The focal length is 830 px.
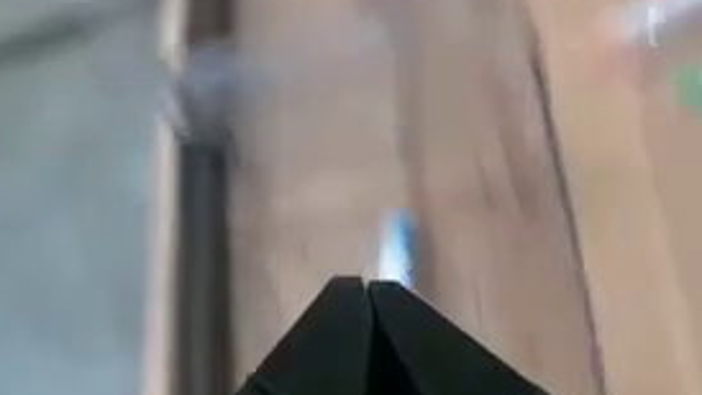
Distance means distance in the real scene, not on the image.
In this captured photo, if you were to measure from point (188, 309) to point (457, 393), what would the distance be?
0.32 m

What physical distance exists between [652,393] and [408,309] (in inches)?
9.11

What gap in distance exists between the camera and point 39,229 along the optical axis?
1771mm

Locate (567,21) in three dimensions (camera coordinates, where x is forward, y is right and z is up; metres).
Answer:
(0.366, 0.094, 0.077)

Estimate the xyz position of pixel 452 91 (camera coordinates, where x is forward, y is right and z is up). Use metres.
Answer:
(0.379, 0.045, 0.048)

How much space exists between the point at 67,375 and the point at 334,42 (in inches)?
53.55

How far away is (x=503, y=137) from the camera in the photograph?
360 mm

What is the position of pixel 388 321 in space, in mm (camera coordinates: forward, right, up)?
(92, 4, -14)

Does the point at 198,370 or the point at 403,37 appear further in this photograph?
the point at 403,37

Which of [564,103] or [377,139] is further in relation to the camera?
[377,139]

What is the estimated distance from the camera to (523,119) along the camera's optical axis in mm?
358

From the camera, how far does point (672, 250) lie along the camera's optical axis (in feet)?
1.03

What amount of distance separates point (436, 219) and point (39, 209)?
1.61m

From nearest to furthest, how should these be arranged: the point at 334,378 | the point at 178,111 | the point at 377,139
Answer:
the point at 334,378 → the point at 377,139 → the point at 178,111

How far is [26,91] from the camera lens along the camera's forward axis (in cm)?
196.4

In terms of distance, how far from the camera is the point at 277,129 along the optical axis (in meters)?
0.41

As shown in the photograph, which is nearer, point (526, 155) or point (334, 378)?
point (334, 378)

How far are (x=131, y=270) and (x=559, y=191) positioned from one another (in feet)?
4.56

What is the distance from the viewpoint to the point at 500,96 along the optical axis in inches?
14.47

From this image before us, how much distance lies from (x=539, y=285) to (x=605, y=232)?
33 millimetres

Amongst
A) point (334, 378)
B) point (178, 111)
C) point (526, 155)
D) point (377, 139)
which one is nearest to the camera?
point (334, 378)

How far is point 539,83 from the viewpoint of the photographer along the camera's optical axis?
0.36m

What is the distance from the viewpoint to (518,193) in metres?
0.35
